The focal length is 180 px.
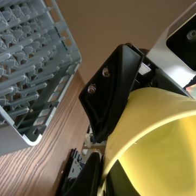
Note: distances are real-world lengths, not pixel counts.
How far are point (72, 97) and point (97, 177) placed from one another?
0.705 meters

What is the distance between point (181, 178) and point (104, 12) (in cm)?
75.9

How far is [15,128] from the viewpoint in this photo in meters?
0.327

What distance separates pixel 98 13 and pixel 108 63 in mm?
701

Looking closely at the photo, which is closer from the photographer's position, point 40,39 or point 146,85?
point 146,85

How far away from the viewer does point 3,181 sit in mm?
382

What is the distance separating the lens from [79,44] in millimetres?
835

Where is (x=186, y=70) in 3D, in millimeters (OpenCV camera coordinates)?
(79, -24, 153)

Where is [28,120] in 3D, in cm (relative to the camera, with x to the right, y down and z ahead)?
(-16.5, 5.4, 42.5)

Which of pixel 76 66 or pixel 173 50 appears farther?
pixel 76 66

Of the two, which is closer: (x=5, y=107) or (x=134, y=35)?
(x=5, y=107)

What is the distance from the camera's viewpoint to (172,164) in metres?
0.131

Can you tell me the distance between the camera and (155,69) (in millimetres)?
159

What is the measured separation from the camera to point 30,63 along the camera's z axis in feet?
1.720

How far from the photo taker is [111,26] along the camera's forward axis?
0.773m

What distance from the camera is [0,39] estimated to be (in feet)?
1.450

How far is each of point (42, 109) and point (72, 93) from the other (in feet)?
1.049
